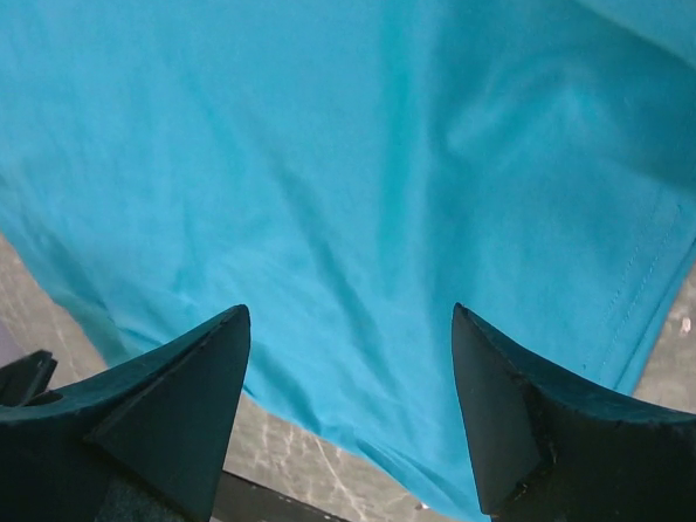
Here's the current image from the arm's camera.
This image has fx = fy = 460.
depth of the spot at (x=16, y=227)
0.491m
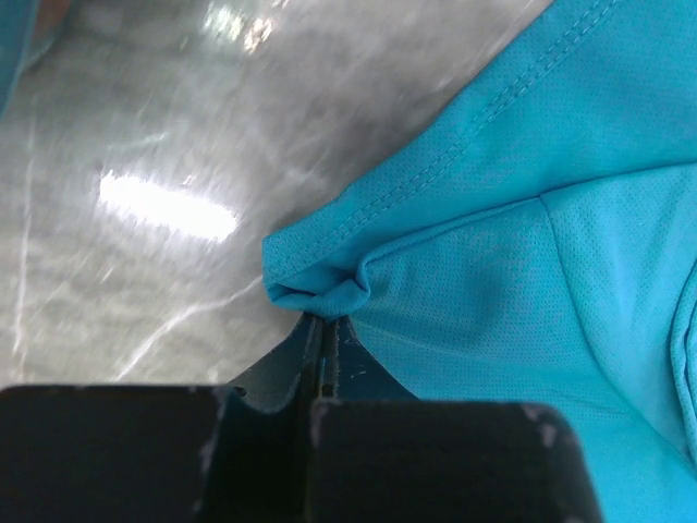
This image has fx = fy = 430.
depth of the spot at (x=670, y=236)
0.149m
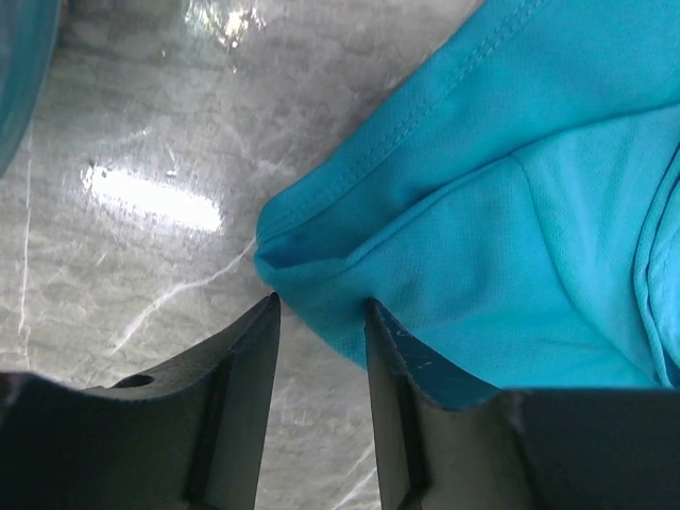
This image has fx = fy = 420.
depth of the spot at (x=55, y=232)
0.148m
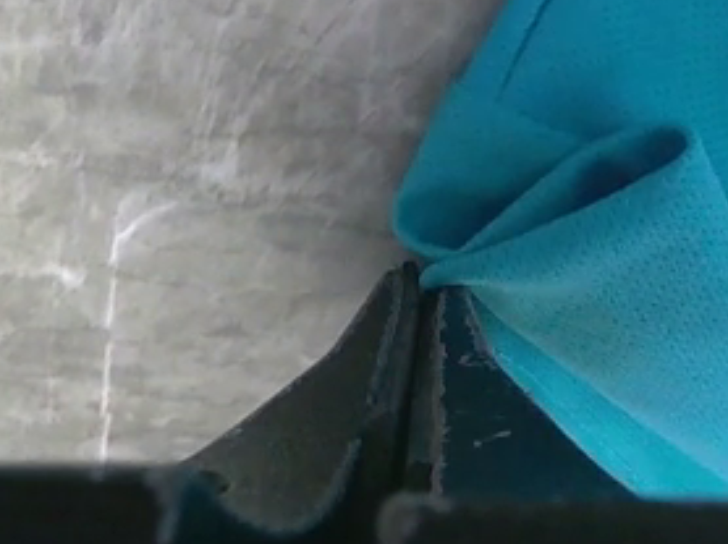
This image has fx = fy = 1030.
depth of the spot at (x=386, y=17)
0.128m
